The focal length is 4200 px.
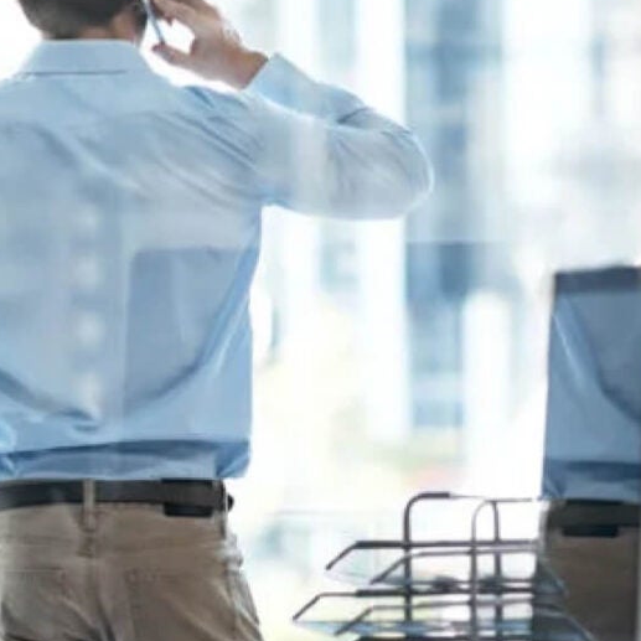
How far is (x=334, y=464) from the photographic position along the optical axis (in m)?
6.54

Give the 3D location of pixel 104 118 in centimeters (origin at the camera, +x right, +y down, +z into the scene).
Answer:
(-28, -26, 549)

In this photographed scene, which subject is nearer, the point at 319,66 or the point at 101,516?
the point at 101,516

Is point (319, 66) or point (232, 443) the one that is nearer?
point (232, 443)

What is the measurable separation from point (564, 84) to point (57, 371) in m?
1.52

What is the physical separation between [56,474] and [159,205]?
16.2 inches

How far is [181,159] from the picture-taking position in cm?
557

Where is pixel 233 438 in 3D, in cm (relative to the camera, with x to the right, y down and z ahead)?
(-11, 15, 538)

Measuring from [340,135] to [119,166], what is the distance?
0.30m

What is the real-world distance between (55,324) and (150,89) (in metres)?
0.49

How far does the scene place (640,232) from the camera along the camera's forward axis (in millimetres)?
6751

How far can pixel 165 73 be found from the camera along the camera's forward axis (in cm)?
616

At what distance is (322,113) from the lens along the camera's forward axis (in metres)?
5.80

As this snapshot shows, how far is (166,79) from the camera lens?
5478mm

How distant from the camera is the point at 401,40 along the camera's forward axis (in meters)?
6.65

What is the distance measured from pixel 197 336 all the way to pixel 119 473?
262mm

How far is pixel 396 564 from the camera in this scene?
4.24 m

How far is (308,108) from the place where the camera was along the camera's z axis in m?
5.81

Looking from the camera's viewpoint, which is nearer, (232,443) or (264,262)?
(232,443)

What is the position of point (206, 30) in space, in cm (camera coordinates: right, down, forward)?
(-16, -40, 586)

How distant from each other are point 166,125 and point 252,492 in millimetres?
1139
